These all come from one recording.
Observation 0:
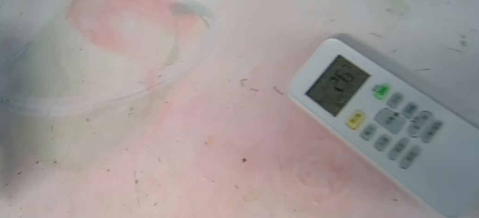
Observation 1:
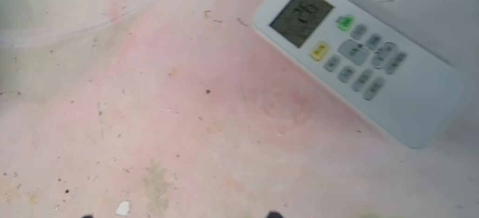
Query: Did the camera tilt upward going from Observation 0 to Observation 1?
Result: no
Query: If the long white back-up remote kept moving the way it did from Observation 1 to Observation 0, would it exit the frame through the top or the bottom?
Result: the bottom
